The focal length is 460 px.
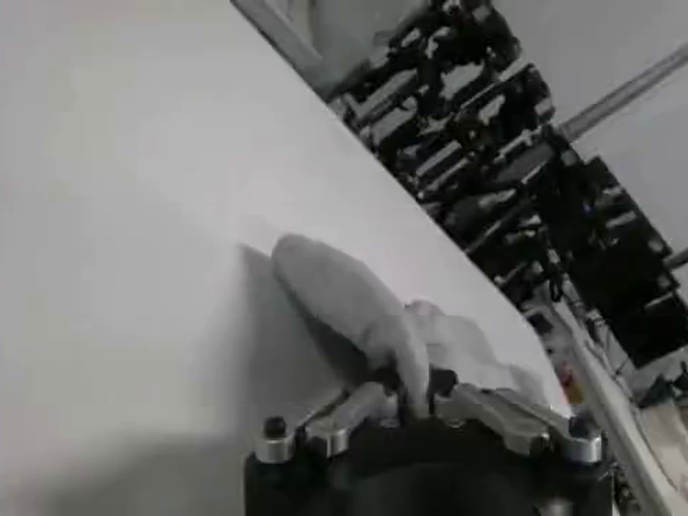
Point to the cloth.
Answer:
[358,303]

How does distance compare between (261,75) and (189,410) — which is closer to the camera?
(189,410)

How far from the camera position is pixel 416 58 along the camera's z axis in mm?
1089

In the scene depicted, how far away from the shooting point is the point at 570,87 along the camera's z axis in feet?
5.48

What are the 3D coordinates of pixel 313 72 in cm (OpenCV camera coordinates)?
(-5.4, -33.6, 84.7)

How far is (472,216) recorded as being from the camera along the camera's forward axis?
147.2 centimetres

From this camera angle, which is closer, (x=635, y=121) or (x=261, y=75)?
(x=261, y=75)

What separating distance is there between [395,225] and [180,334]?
1.106ft

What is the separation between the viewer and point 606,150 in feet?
6.18

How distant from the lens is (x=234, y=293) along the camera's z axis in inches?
10.86

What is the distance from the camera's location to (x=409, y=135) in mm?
1000

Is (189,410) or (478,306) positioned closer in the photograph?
(189,410)

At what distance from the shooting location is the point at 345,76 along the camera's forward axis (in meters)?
0.78

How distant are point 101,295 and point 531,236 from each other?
1421 mm

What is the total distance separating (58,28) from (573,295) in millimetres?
2201

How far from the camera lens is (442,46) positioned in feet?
3.43

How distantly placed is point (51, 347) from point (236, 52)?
326mm

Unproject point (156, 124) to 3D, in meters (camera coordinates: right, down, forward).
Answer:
(-0.112, -0.081, 0.290)
